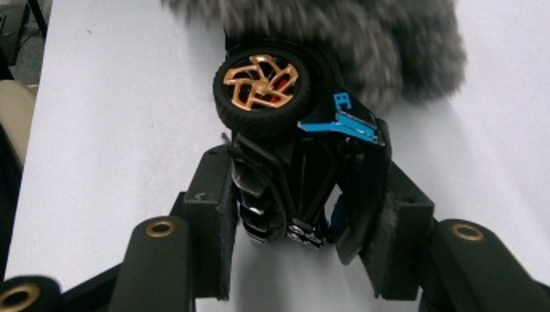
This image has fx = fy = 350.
In this picture, how far from the camera is the spot at pixel (146, 170)? Reply in plain English.
Answer: Its depth is about 138 millimetres.
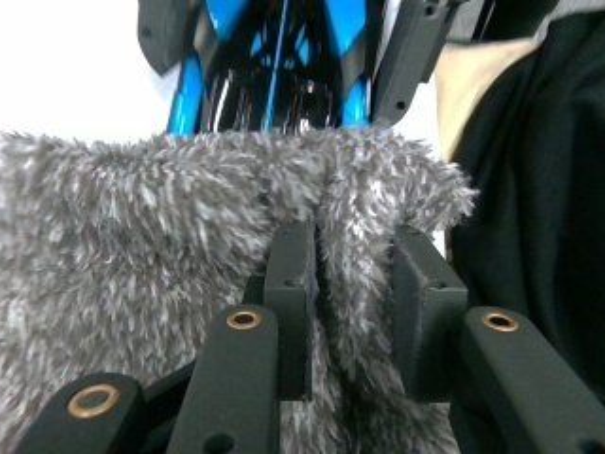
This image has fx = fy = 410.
In this picture, how far from the camera is the spot at pixel (118, 48)? Reply in plain English.
Answer: Its depth is about 160 millimetres.
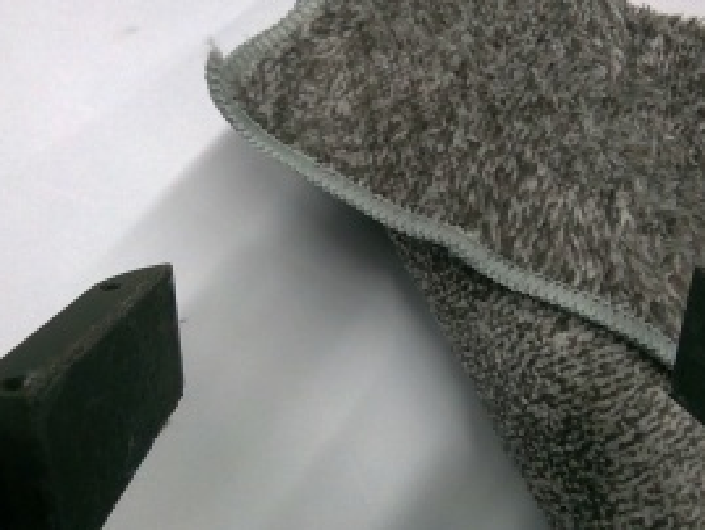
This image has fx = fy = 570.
In this picture, how far from the camera is the spot at pixel (203, 263)? Reply in plain English.
Answer: Its depth is about 160 millimetres.
